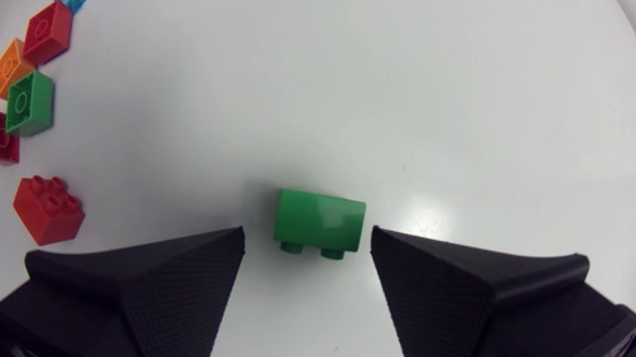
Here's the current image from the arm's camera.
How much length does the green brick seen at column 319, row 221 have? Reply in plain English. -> The length of the green brick seen at column 319, row 221 is about 3.2 centimetres.
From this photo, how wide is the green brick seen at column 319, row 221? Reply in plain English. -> Side to side, the width of the green brick seen at column 319, row 221 is about 1.9 centimetres.
